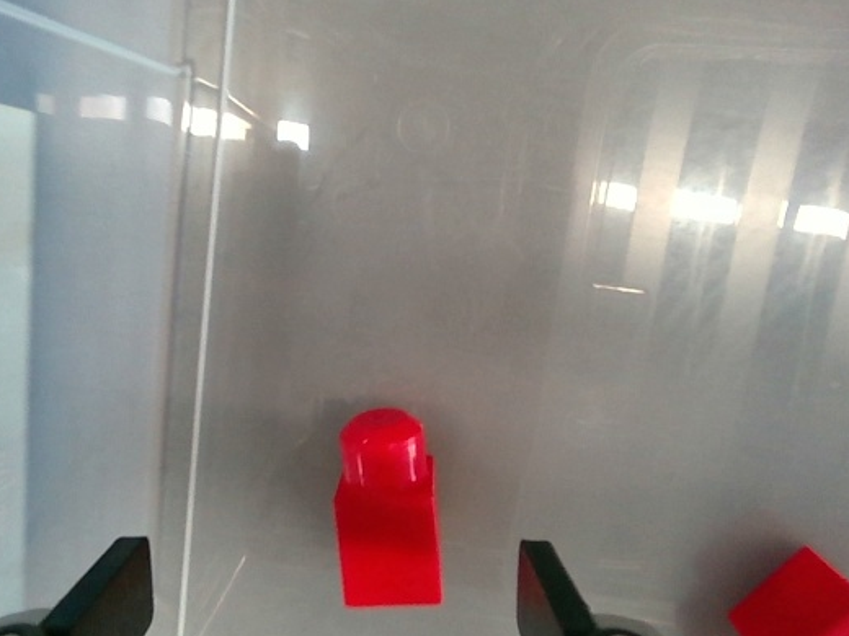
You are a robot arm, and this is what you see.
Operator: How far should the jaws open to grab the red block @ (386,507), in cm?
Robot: roughly 3.1cm
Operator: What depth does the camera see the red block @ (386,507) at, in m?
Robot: Its depth is about 0.193m.
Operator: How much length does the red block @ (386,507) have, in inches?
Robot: Around 2.4in, longest side.
